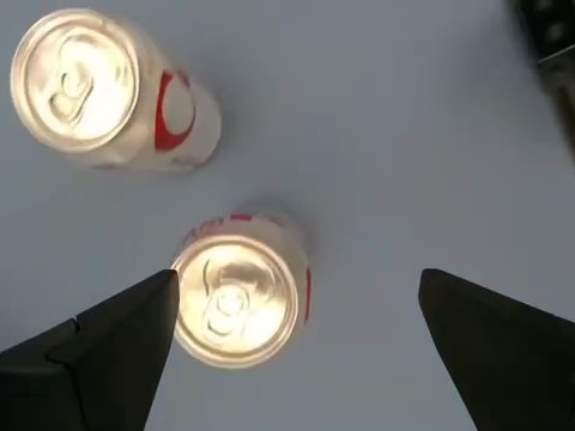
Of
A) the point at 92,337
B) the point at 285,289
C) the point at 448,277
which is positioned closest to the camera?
the point at 92,337

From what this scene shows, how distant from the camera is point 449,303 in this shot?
94mm

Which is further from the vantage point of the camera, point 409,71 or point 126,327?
point 409,71

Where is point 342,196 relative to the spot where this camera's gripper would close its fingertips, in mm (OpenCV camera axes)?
(36, -34, 180)

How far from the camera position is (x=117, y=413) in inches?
2.78

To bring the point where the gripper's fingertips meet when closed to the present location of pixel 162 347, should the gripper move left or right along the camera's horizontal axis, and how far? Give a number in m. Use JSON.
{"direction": "left", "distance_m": 0.034}

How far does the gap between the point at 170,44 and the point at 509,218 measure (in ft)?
0.922

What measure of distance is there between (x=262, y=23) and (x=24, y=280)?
0.276 meters

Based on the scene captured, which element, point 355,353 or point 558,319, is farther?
point 355,353

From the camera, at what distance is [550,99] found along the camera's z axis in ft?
0.926

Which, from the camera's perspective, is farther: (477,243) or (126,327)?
(477,243)

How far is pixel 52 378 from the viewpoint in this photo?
0.052 meters

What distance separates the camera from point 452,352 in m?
0.094

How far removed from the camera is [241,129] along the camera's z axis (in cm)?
29.0

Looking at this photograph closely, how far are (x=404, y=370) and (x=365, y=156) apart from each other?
0.161 m

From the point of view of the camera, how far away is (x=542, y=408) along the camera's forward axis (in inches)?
2.71

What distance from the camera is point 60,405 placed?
54mm

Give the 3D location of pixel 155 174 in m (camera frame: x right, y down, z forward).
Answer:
(-0.102, -0.032, 0.293)

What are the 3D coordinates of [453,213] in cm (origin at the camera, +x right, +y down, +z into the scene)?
(11.9, -0.1, 28.8)

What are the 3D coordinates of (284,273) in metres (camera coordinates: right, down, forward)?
(-0.002, 0.025, 0.164)

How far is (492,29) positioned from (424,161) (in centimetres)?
10.4

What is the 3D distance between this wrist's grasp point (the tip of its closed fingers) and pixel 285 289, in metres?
0.055

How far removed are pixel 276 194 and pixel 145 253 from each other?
0.365 ft

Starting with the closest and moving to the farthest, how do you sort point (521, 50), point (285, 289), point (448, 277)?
point (448, 277)
point (285, 289)
point (521, 50)

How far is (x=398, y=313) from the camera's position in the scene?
29.1 centimetres

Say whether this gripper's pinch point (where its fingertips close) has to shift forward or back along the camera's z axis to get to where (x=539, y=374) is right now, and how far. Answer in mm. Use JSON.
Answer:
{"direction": "back", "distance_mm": 41}

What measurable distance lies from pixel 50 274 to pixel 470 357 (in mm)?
312
